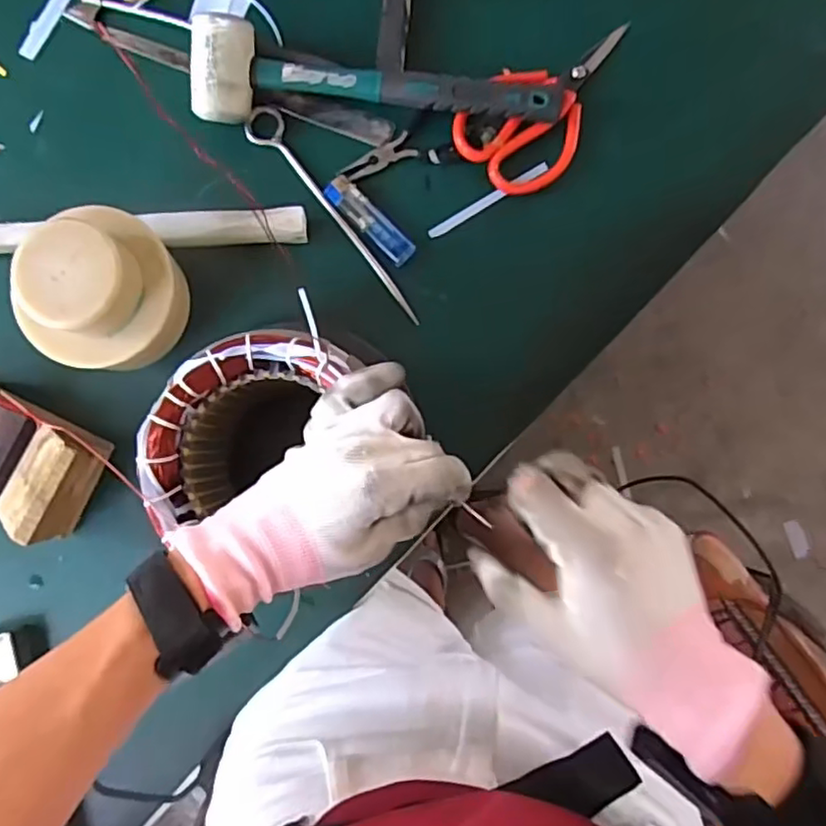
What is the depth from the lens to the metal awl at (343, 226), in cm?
53.0
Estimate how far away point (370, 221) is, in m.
0.523
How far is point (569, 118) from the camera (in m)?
0.508
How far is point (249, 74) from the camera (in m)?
0.477
